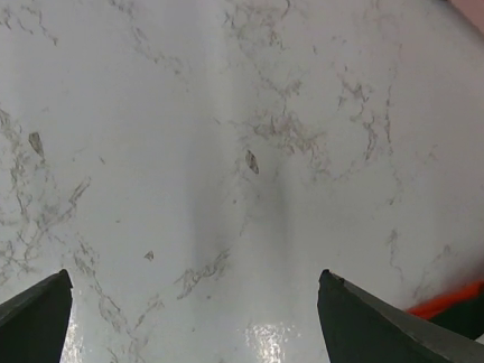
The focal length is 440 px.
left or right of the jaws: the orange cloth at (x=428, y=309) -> right
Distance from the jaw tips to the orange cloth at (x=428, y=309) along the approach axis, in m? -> 0.040
